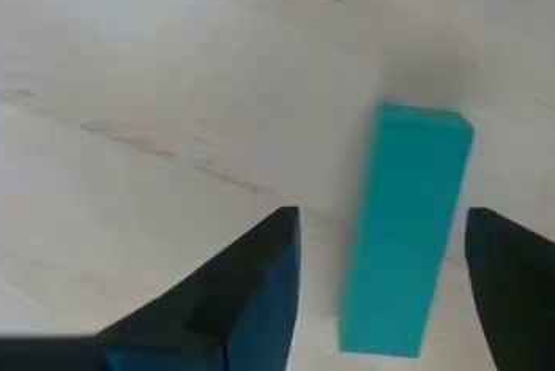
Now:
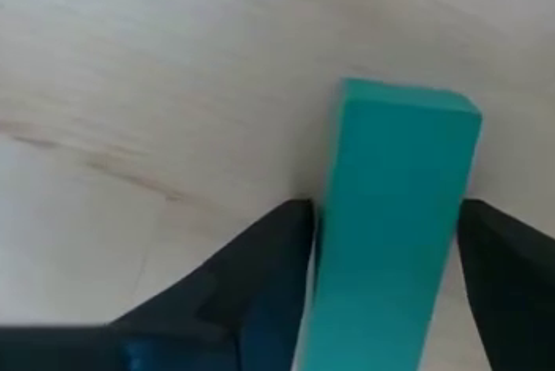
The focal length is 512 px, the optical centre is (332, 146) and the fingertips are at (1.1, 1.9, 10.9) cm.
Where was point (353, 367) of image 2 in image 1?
[383, 310]
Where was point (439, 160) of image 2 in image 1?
[446, 160]
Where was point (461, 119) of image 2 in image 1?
[460, 134]
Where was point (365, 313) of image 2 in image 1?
[392, 271]
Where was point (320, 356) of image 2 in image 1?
[360, 301]
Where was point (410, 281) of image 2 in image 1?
[424, 249]
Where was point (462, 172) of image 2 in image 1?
[459, 172]
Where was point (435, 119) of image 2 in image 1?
[441, 134]
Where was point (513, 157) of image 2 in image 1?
[499, 158]
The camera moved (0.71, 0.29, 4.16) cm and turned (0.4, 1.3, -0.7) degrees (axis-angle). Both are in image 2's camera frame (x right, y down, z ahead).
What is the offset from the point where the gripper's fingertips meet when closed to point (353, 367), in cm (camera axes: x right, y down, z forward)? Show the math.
In image 1: (383, 310)
Lens distortion: small
Without the rotation = (383, 310) rotated by (-0.4, -1.3, 0.7) degrees = (369, 314)
Disparity in y = 314 - 367 = -53 px
Pixels from centre = 314 - 146 = 168 px
Depth = (focal length * move down - pixels from centre * move ahead) / disparity = (512 * 0.29 - 168 * 4.16) / (-53) = (148.48 - 698.88) / (-53) = -550.4 / (-53) = 10.4 cm
Right of the camera = (x - centre x) * depth / focal length = (353 - 332) * 10.4 / 512 = 0.4 cm
Down from the camera = (y - centre y) * depth / focal length = (367 - 146) * 10.4 / 512 = 4.5 cm
Offset = (right, down, depth) - fingertips = (0.4, 4.5, 10.4) - (1.1, 1.9, 10.9) = (-0.7, 2.6, -0.5) cm
Is that point where the fingertips would close? no
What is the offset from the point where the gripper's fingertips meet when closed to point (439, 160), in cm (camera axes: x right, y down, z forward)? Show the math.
In image 1: (446, 160)
Lens distortion: small
Without the rotation = (446, 160) rotated by (-0.4, -1.3, 0.7) degrees = (434, 165)
Disparity in x = 434 - 439 = -5 px, too small to triangulate
Depth ~ 9.5 cm
Right of the camera = (x - centre x) * depth / focal length = (439 - 332) * 9.5 / 512 = 2.0 cm
Down from the camera = (y - centre y) * depth / focal length = (160 - 146) * 9.5 / 512 = 0.3 cm
Offset = (right, down, depth) - fingertips = (2.0, 0.3, 9.5) - (1.1, 1.9, 10.9) = (0.9, -1.6, -1.4) cm
Is that point where the fingertips would close? no
